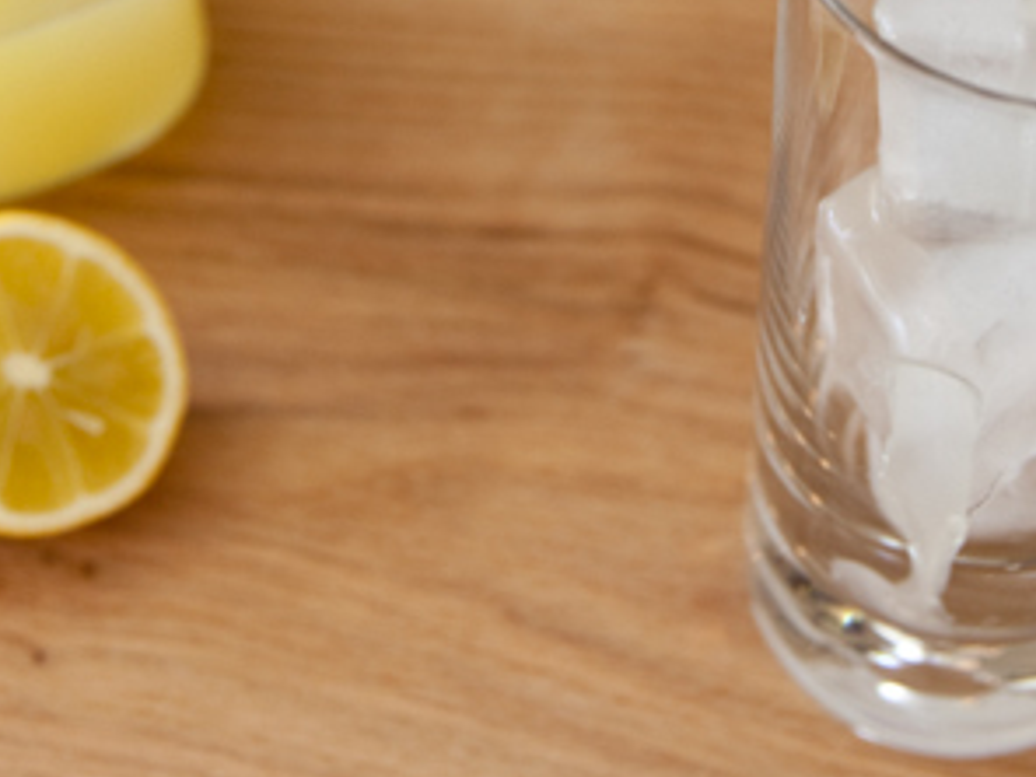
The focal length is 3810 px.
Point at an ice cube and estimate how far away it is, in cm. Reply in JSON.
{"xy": [967, 355], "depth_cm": 53.9}
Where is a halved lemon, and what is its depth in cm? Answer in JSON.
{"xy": [22, 376], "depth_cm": 62.0}
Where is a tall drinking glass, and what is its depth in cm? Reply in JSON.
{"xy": [999, 243], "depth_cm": 53.3}
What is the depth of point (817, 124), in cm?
54.6
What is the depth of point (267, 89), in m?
0.677
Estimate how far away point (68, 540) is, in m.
0.614
